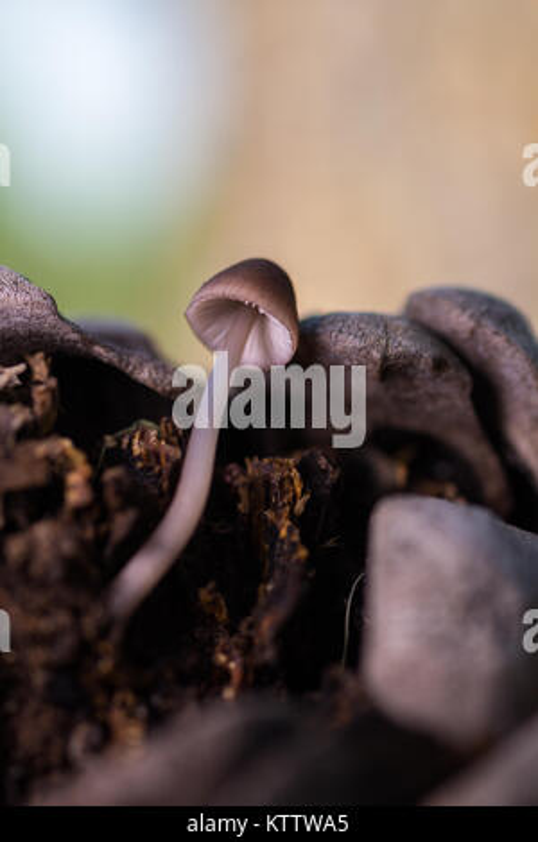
Of pixel (379,418) and pixel (43,615), the lower depth value goes to pixel (43,615).
The distance from the camera to the pale mushroom cap at (239,307) is 3.4 in.
The distance from the camera to the mushroom stem is 3.0 in.
In camera coordinates, pixel (212,638) has a depth of 2.9 in.
Pixel (434,717) lies at roughly 2.4 in from the camera.
